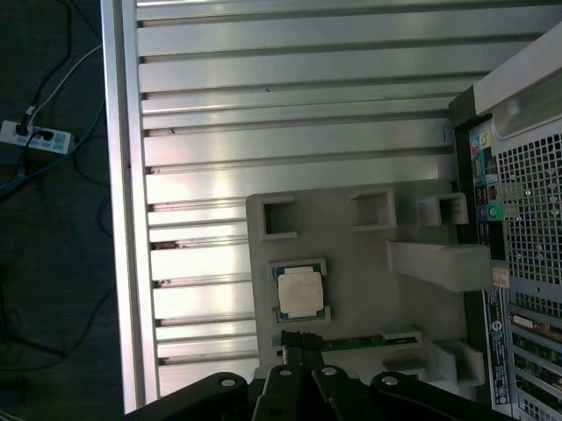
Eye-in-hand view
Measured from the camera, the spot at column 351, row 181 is 0.367 m away.
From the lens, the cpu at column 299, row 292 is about 0.340 m away.
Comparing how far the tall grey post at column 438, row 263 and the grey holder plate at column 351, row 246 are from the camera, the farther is the grey holder plate.
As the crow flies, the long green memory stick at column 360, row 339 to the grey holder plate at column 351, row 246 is 0.095 m.
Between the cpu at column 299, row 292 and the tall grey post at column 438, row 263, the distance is 0.142 m.
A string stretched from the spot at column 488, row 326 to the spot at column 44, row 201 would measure 1.304 m.
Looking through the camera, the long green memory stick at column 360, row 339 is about 0.350 m away.
